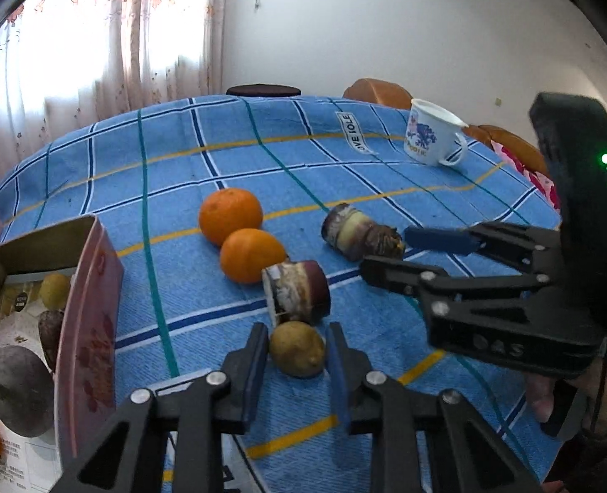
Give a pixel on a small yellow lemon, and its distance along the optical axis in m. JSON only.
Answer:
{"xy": [298, 348], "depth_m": 0.109}

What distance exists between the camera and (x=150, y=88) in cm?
109.2

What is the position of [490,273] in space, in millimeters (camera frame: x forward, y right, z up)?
(194, 179, -21)

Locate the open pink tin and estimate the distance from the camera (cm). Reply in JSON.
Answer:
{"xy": [92, 314], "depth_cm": 9.4}

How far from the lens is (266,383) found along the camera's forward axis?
0.368 feet

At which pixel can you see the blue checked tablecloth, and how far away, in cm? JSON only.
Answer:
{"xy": [204, 157], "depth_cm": 28.2}

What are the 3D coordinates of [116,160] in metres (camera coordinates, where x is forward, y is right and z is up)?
(0.248, -0.238, 0.117)

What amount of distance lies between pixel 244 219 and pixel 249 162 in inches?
5.52

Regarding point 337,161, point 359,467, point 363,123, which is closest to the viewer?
point 359,467

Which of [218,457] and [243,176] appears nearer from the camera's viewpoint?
[218,457]

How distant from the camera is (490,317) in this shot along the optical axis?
7.6 cm

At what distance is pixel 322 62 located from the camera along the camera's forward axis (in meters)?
1.899

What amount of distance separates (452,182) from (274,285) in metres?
0.355

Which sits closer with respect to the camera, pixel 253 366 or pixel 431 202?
pixel 253 366

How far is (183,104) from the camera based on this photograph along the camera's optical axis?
0.292 meters

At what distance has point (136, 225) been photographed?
18.2cm

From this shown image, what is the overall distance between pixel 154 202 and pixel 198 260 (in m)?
0.099

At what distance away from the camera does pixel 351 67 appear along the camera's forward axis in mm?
1904

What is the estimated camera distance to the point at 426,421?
0.059 m

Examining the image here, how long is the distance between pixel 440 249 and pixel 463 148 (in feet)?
0.914
